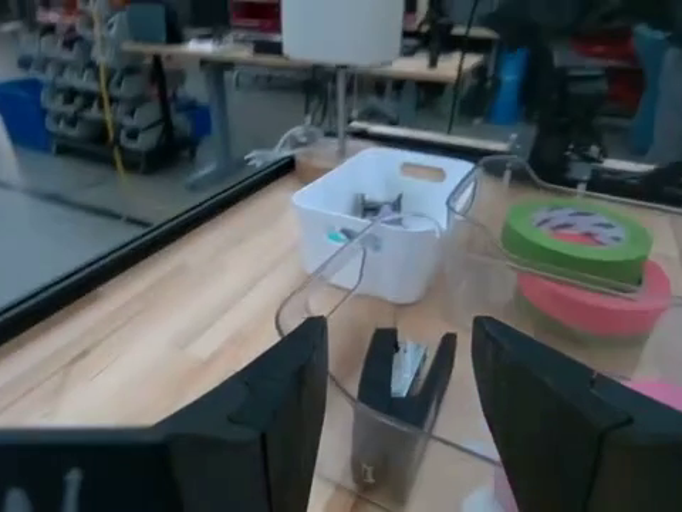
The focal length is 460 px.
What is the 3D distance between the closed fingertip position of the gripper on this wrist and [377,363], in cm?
20.3

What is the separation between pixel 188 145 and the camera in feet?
11.935

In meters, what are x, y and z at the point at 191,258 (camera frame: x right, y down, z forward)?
(-0.157, 0.002, 0.493)

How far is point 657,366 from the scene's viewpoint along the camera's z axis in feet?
1.152

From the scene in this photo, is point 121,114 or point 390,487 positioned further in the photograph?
point 121,114

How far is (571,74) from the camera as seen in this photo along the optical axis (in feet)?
1.994

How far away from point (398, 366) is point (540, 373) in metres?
0.242

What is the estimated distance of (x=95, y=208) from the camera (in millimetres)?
2814

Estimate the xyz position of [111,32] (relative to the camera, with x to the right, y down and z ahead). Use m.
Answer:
(-1.387, -1.356, 2.845)

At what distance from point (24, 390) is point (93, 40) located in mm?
3394

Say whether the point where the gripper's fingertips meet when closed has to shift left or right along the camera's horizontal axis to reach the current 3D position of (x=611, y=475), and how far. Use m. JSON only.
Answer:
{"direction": "right", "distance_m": 0.019}

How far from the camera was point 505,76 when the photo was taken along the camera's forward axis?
3.413m

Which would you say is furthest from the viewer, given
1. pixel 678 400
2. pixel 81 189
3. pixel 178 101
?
pixel 178 101

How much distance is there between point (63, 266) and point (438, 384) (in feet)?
7.807

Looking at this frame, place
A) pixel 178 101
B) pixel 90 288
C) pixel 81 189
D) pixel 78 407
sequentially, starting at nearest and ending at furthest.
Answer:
1. pixel 78 407
2. pixel 90 288
3. pixel 81 189
4. pixel 178 101

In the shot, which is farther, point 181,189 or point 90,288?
point 181,189

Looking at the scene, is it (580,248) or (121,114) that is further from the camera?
(121,114)

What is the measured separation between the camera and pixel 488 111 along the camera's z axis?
11.590 ft

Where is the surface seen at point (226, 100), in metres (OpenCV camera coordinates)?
(-0.812, -1.109, 3.328)

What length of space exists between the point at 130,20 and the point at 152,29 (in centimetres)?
15.4

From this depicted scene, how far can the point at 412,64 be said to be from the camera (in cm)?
233.0

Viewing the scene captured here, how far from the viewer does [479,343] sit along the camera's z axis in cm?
9.9

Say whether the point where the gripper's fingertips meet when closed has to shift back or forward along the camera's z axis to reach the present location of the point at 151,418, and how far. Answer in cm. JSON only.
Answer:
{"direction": "forward", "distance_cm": 20.6}

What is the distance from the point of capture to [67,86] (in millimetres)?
3407

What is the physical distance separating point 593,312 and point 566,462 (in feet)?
1.051

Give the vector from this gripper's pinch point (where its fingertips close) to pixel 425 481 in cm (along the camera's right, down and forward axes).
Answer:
(3.6, 11.5, 16.4)

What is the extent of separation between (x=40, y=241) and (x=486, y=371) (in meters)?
2.874
